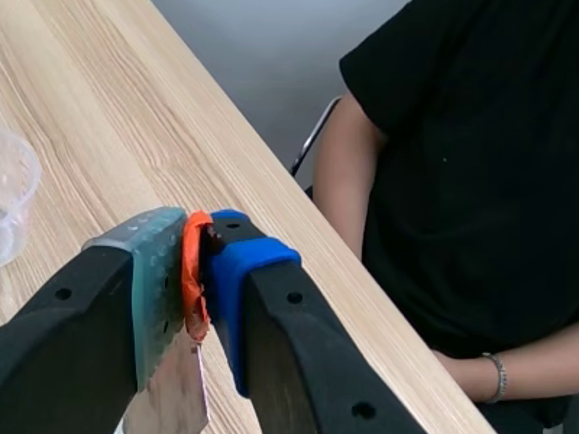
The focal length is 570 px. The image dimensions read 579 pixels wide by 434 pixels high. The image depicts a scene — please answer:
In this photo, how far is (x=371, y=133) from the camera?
0.78 m

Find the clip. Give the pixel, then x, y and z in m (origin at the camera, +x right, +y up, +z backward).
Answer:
[193,265], at (-0.021, -0.010, -0.121)

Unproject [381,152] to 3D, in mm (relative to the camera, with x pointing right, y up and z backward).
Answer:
(124, 88, -787)

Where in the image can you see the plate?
(164,417)

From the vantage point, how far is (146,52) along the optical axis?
667 mm

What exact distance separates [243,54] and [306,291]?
3.079 ft

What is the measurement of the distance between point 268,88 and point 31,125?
21.68 inches

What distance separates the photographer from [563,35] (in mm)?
606

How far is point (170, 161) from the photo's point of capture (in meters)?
0.58

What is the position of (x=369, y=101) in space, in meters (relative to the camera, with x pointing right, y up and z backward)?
(0.104, 0.150, -0.749)

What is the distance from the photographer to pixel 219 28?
3.099 feet

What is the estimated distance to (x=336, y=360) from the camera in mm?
75

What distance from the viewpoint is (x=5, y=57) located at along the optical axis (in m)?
0.58

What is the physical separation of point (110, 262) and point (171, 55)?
0.63 metres

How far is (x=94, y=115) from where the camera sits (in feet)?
1.90

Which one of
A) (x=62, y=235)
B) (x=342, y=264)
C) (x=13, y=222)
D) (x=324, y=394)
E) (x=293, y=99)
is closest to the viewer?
(x=324, y=394)

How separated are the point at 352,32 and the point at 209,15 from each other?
9.35 inches

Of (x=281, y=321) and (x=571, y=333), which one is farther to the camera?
(x=571, y=333)

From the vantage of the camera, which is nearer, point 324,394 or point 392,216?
point 324,394
